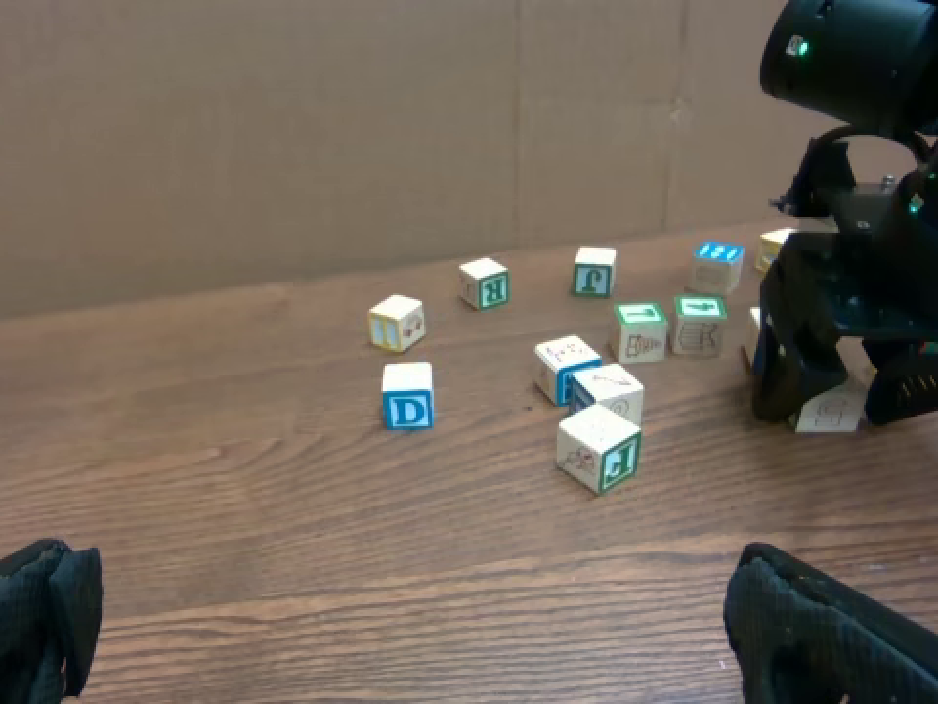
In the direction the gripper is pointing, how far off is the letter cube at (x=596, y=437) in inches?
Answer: 8.0
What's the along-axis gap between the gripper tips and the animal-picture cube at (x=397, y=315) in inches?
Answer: 14.0
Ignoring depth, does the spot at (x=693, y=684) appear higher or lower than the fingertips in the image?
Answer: Lower
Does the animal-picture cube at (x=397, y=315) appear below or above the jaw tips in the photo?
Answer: Above
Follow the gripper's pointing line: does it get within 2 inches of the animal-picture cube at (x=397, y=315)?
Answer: No
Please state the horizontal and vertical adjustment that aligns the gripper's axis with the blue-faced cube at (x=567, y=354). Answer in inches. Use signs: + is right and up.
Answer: 4.4, -4.0
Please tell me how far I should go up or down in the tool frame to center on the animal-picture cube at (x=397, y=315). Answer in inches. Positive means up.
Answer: -4.2
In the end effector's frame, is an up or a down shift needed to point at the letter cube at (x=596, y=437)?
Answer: down
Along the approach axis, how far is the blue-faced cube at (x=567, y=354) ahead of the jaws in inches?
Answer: 11.2
